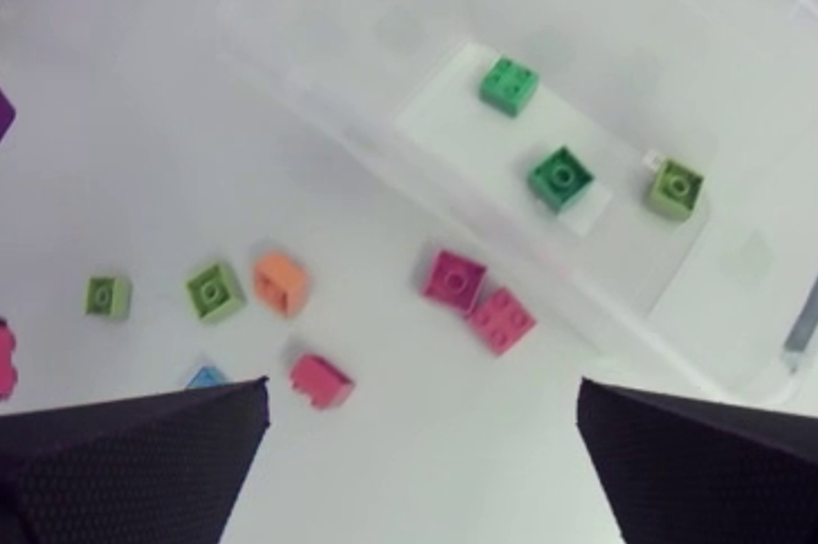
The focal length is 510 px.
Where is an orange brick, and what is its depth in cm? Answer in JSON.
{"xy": [282, 279], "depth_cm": 31.2}
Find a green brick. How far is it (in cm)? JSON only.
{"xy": [506, 86], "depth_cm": 34.1}
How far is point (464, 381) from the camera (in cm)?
31.9
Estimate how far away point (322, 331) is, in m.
0.336
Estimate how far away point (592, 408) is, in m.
0.098
